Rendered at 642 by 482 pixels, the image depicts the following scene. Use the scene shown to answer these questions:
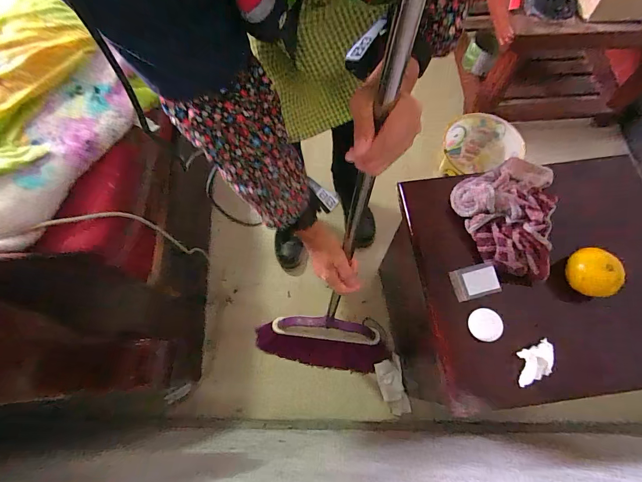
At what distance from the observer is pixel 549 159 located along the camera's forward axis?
4.174ft

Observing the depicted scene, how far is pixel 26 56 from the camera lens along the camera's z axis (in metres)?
0.577

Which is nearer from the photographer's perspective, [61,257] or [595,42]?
[61,257]

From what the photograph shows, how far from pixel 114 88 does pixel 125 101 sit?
0.030 meters

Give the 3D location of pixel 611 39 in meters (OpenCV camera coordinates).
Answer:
(0.953, -0.661, 1.116)

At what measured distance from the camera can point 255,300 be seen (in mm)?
1068

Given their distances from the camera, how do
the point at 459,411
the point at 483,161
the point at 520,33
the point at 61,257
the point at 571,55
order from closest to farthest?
the point at 459,411, the point at 61,257, the point at 520,33, the point at 483,161, the point at 571,55

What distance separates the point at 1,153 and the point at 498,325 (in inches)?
31.46

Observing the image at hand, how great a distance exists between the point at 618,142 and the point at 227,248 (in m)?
1.329

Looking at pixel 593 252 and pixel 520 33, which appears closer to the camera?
pixel 593 252

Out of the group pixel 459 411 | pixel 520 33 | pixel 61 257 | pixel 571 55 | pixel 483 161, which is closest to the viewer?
pixel 459 411

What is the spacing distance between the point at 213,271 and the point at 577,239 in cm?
117.4

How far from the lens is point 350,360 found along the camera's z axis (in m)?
0.963

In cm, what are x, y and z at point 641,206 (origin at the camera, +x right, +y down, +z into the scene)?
(97.2, -10.3, 103.0)

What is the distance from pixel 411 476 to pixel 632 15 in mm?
1177

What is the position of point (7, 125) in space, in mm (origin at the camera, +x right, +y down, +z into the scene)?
(-514, -189, 557)

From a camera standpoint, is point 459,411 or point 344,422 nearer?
point 459,411

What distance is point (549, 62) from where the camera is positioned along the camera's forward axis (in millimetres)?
1235

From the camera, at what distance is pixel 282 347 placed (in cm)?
97.4

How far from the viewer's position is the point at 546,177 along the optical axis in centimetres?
59.4

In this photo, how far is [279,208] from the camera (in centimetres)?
48.0

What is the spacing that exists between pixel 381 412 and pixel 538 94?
124.8cm

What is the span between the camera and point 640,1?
82.9cm
